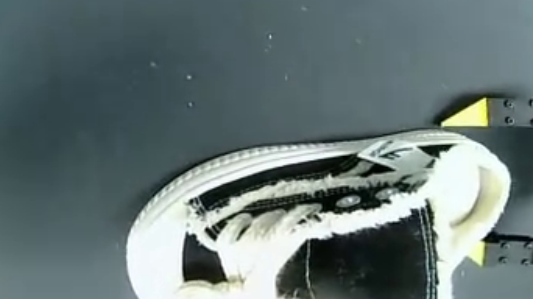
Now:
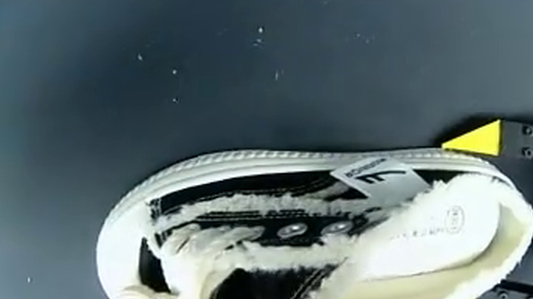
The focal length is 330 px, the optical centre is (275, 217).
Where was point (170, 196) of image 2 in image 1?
[209, 194]
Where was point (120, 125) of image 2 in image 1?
[130, 135]
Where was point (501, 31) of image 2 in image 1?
[467, 24]
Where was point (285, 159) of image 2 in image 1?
[307, 149]
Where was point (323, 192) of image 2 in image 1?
[353, 171]
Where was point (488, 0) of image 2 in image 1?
out of view
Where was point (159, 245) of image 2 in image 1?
[213, 238]
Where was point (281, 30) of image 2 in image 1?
[286, 34]
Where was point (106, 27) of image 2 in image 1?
[106, 37]
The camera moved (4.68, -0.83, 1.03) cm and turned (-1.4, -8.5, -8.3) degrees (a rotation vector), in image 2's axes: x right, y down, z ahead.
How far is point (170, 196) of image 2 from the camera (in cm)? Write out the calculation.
Match in image 1: (209, 194)
Lens distortion: small
With the camera's turn undone = (209, 194) rotated by (1.4, 8.5, 8.3) degrees = (263, 181)
Parallax in x = 263 - 170 = 93 px
Pixels from centre = 263 - 275 = -12 px
Depth = (focal length * move right - pixels from centre * move ahead) / parallax = (330 * 4.68 - (-12) * 1.03) / 93 = (1544.4 - (-12.36)) / 93 = 1556.76 / 93 = 16.7 cm
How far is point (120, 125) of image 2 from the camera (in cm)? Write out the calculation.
Match in image 1: (130, 135)
Lens distortion: too large to triangulate
Estimated depth ~ 19.6 cm
